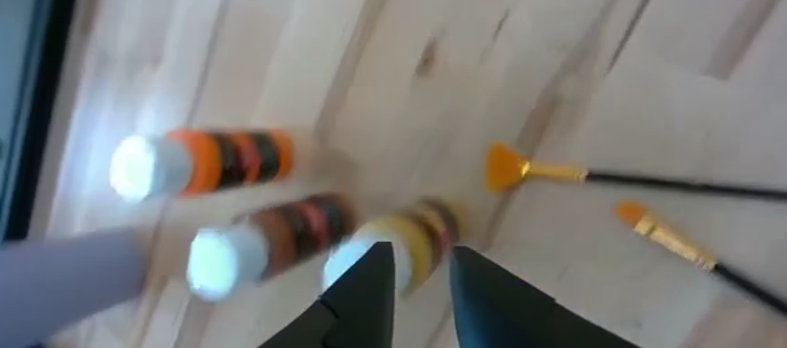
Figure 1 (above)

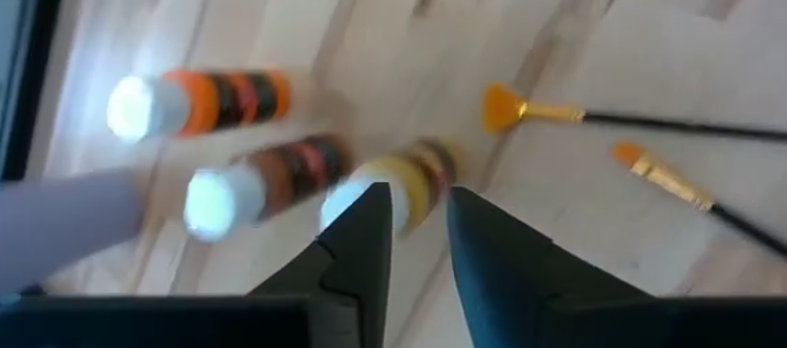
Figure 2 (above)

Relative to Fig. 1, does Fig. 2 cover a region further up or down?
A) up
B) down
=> B
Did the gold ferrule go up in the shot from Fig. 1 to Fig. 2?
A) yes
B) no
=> A
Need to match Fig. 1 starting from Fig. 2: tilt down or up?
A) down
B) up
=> B
